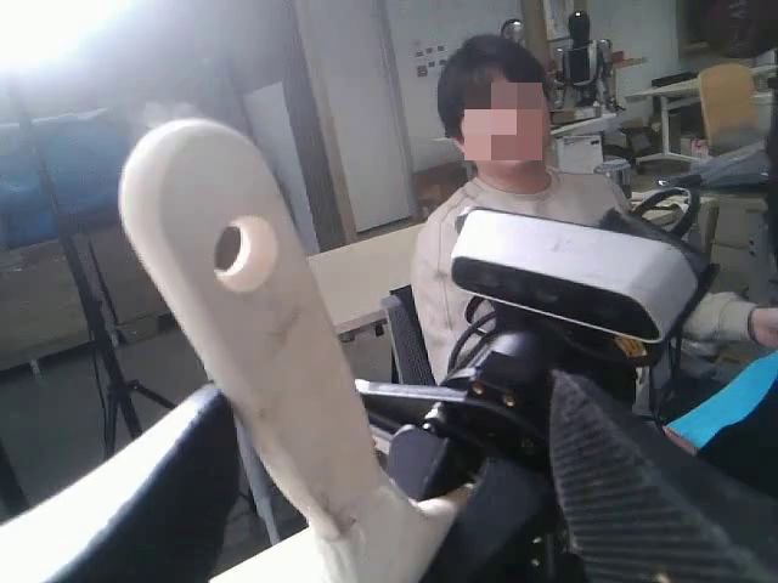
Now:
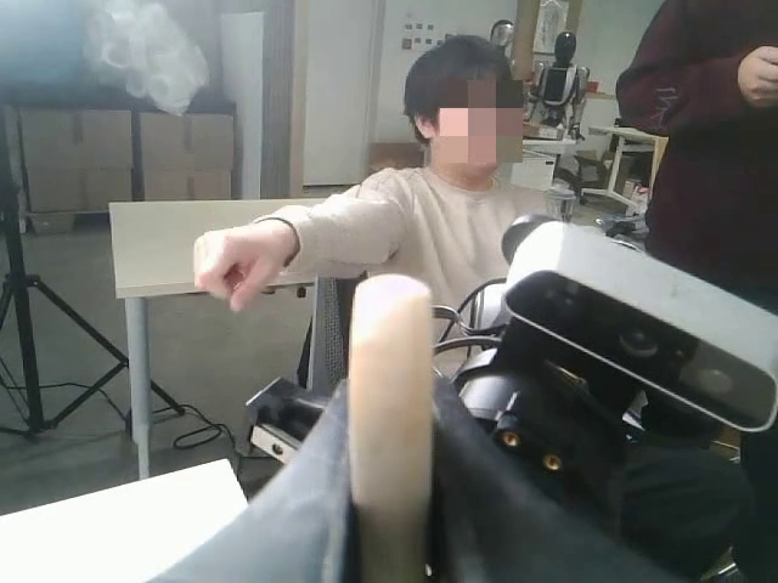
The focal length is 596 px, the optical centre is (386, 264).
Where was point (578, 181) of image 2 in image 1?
[630, 152]
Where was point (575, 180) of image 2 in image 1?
[627, 152]
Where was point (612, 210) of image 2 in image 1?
[674, 170]
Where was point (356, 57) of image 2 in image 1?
[377, 98]
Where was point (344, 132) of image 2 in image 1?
[384, 171]
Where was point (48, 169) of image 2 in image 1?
[125, 280]
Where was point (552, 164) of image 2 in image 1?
[598, 143]
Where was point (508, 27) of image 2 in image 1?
[517, 24]
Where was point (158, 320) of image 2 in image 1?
hidden
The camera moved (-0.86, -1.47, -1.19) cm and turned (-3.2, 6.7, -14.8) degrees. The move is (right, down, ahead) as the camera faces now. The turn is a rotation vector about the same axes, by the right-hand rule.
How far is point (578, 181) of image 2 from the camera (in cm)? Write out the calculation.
Match in image 1: (630, 152)
Lens distortion: small
Corrected for the turn = (630, 152) rotated by (3.2, -6.7, 14.8) degrees = (578, 178)
Parallax in y = 178 − 181 = -3 px, too small to triangulate
Depth ≈ 463.6 cm
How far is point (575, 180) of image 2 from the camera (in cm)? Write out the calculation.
Match in image 1: (627, 152)
Lens distortion: small
Corrected for the turn = (627, 152) rotated by (3.2, -6.7, 14.8) degrees = (575, 178)
Parallax in y = 178 − 180 = -2 px, too small to triangulate
Depth ≈ 461.5 cm
